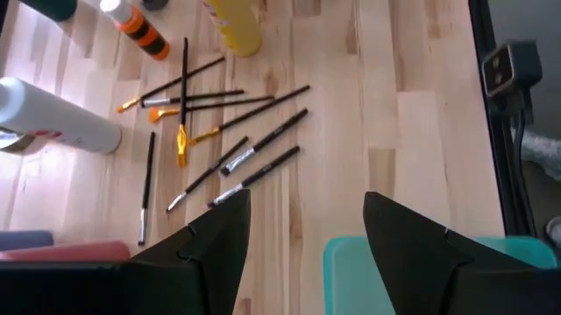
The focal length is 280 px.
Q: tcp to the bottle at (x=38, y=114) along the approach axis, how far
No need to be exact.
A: Approximately 19 centimeters.
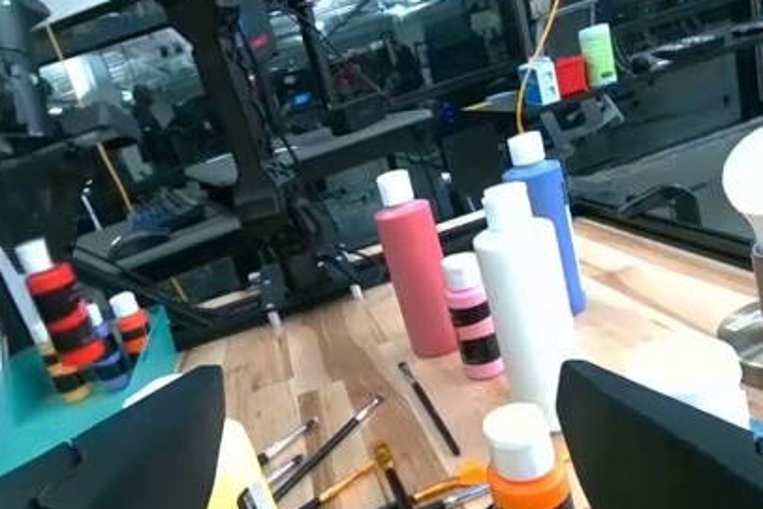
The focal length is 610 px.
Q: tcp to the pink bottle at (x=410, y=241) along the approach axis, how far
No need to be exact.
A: Approximately 40 centimeters.
